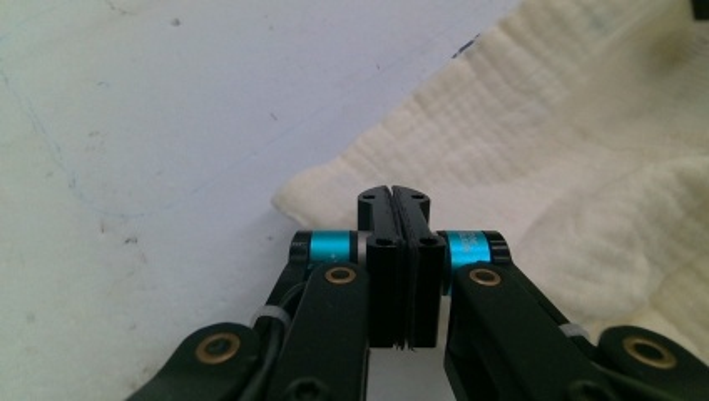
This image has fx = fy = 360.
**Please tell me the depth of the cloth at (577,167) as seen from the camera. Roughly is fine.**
approx. 0.16 meters

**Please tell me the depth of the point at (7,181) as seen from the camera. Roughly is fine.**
approx. 0.16 meters

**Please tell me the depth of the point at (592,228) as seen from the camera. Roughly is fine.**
approx. 0.12 meters

